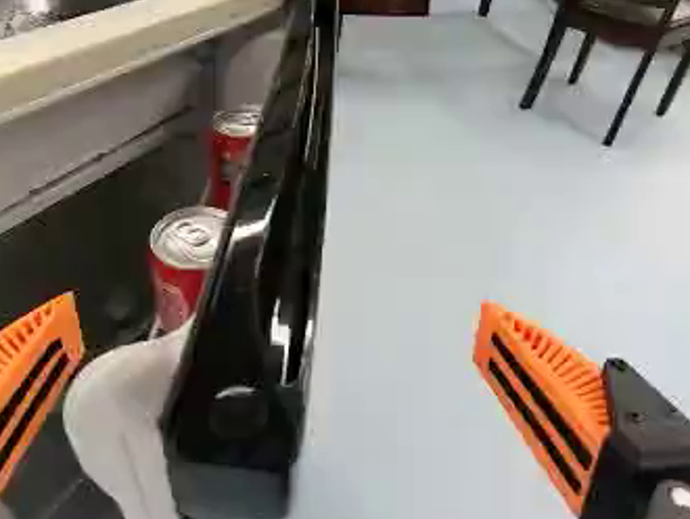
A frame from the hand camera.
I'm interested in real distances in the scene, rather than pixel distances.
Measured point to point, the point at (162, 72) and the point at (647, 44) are 184 cm apart.
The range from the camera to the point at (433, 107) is 205 cm.
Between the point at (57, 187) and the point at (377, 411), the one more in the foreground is the point at (57, 187).
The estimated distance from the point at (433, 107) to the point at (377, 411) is 140 cm.
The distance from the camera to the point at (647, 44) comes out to 174 cm.
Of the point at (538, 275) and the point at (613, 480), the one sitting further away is the point at (538, 275).
